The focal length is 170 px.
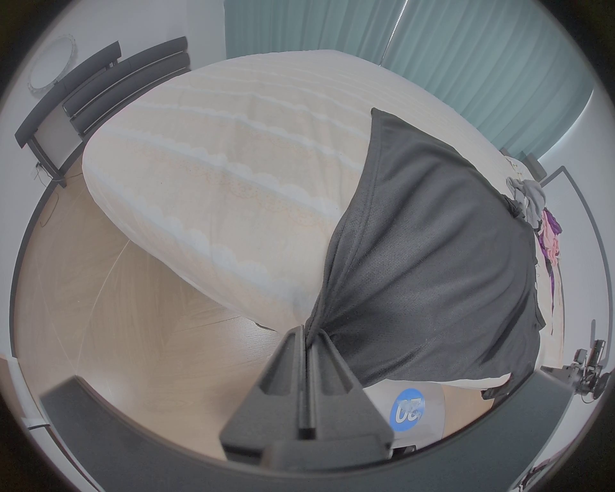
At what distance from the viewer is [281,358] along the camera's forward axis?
64 millimetres

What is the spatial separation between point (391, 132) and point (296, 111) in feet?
0.478

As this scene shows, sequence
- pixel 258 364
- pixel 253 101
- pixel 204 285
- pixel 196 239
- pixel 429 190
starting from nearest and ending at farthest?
pixel 196 239 < pixel 204 285 < pixel 429 190 < pixel 253 101 < pixel 258 364

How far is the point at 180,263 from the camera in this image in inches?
5.14

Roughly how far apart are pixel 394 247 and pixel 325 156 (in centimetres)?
11.6

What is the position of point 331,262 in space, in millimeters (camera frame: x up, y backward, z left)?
(-12, -117, -18)

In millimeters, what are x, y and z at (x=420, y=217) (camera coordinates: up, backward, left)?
(28, -144, -113)

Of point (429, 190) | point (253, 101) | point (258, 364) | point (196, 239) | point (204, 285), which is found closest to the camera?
point (196, 239)

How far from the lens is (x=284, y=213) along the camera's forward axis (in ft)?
0.432

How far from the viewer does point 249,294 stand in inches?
4.74

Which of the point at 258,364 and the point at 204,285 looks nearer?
the point at 204,285

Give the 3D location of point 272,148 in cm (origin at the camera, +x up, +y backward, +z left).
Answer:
(10.3, -15.8, 3.6)

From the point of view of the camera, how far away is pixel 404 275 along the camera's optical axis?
0.411 ft

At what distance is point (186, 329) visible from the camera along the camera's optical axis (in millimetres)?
415

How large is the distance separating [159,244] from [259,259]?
10.4 centimetres

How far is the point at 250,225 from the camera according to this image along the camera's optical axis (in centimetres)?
12.4

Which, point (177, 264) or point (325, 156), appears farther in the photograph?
point (325, 156)

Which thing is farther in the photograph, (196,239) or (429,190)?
(429,190)

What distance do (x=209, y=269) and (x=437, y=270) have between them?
0.661ft

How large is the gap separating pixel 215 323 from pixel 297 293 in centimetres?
46.9

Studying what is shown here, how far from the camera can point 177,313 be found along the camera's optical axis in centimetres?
42.6

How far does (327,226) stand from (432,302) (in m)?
0.114

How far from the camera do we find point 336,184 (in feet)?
0.495
